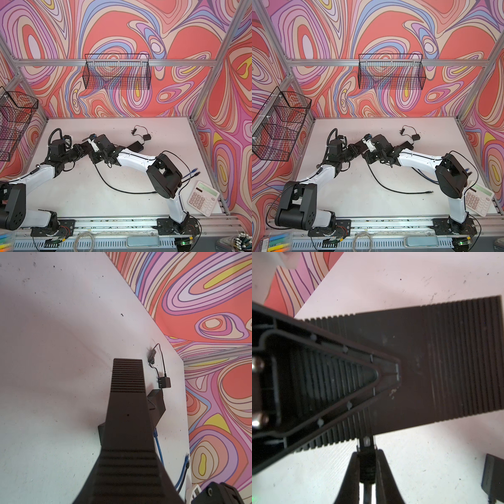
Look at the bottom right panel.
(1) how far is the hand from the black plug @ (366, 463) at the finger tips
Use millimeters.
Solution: 6 millimeters.
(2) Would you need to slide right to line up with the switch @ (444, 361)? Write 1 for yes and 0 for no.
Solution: 1
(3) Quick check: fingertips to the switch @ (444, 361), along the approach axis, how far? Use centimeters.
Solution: Roughly 1.5 centimeters ahead of the tips.
